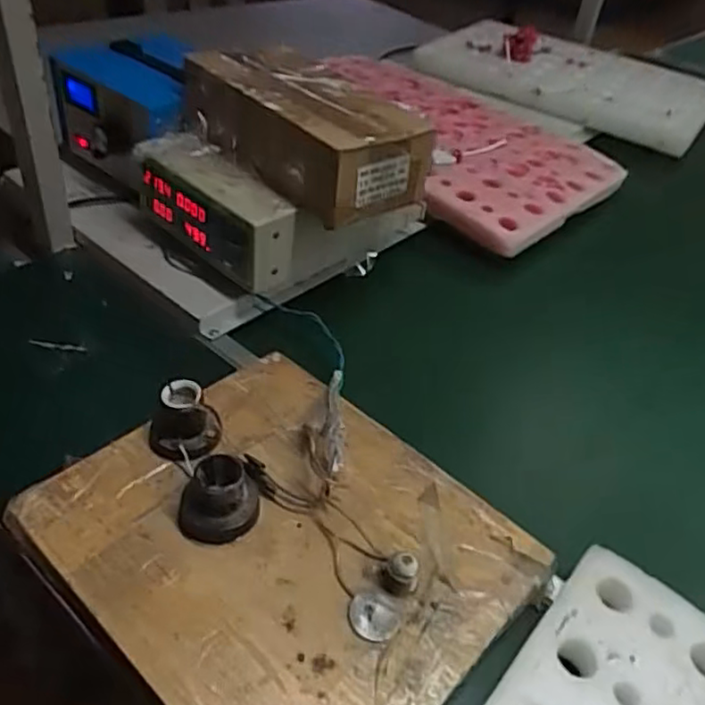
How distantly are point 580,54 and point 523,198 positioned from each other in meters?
0.72

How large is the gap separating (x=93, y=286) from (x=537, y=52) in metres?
1.12

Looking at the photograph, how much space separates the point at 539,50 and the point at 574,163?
539 mm

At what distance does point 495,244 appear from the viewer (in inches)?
34.04

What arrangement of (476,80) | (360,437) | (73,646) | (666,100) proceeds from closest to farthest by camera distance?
(360,437) < (73,646) < (666,100) < (476,80)

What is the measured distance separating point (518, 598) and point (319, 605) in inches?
5.79

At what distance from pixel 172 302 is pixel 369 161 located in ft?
0.84

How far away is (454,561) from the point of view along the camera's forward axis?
0.51 m

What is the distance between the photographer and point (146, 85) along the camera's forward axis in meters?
0.79

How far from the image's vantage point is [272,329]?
0.72 metres

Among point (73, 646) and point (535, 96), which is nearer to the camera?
point (73, 646)

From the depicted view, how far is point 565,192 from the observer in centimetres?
94.9

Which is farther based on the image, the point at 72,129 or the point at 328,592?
the point at 72,129

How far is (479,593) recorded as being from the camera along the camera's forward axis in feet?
1.60

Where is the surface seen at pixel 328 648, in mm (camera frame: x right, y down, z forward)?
(-16, 200, 446)

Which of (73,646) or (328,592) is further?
(73,646)

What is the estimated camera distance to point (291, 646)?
44.6 cm

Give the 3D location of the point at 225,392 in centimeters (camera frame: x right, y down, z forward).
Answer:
(-12.0, 3.7, 61.9)

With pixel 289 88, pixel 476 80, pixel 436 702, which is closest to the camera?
pixel 436 702

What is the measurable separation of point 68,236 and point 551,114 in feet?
3.09

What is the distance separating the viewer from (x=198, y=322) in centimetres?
69.7

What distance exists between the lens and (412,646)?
0.45 meters

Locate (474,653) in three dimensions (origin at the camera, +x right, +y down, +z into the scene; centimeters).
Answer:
(8.4, 20.8, 45.5)
